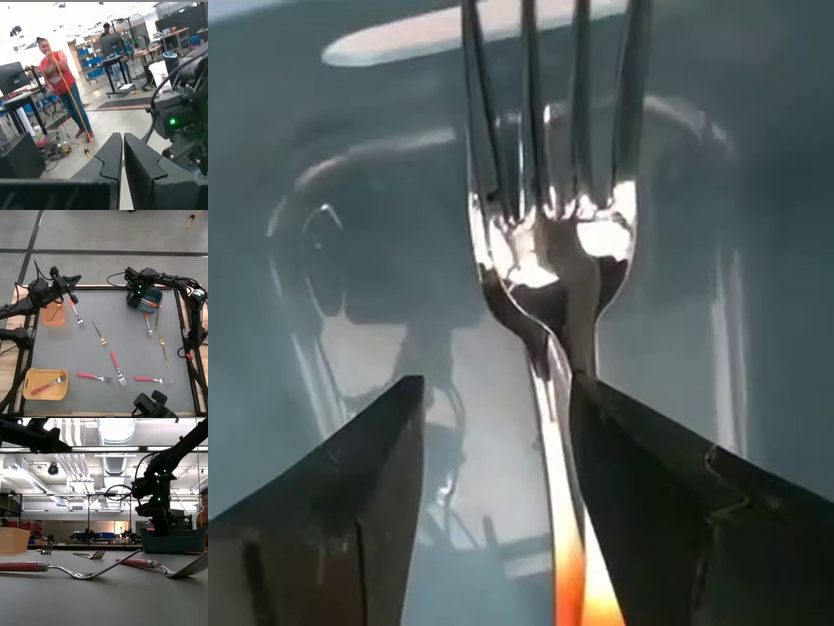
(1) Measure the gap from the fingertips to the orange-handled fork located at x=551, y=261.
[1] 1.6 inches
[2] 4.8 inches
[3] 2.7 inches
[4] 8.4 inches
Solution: [1] 1.6 inches
